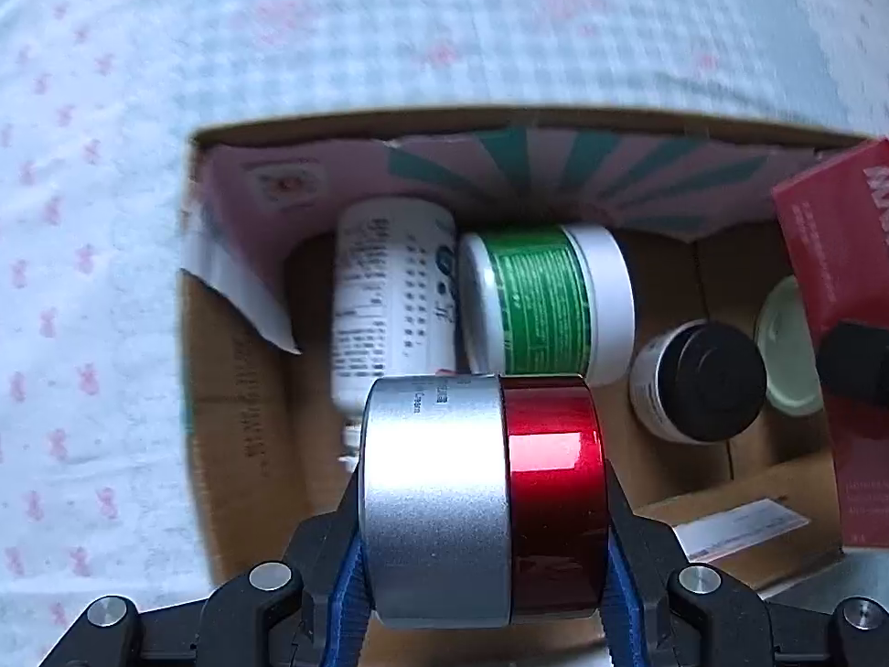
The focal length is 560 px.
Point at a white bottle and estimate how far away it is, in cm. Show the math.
Location: (397, 242)
Edges: (332, 333), (454, 333)
Span in pixels = 454 − 332 = 122 px
Actual span ≈ 4.3 cm
Depth = focal length × actual span / span in pixels = 560 × 4.3 / 122 = 19.7 cm
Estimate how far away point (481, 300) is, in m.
0.18
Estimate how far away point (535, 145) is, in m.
0.18
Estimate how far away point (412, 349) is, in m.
0.19
